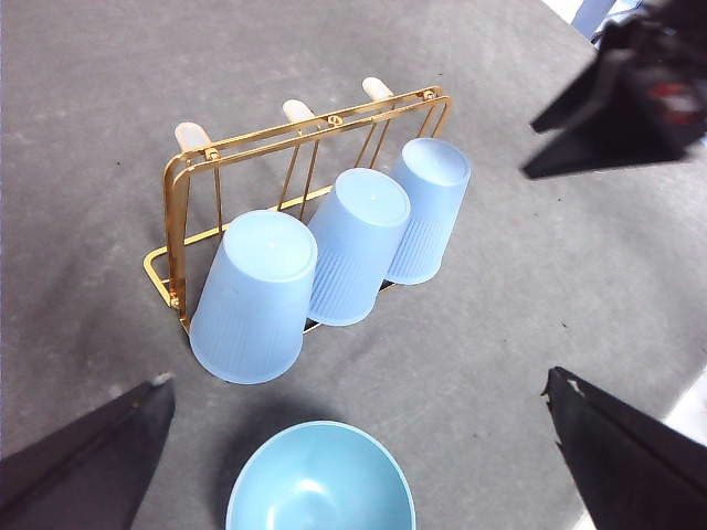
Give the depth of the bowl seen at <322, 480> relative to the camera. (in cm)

Around 36.8 cm

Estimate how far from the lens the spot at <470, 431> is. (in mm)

Around 439 mm

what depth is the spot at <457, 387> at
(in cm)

Around 45.9 cm

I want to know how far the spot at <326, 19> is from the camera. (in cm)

Around 71.9 cm

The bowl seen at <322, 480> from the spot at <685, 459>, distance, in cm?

Around 32.5 cm

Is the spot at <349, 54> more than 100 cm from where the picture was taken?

No

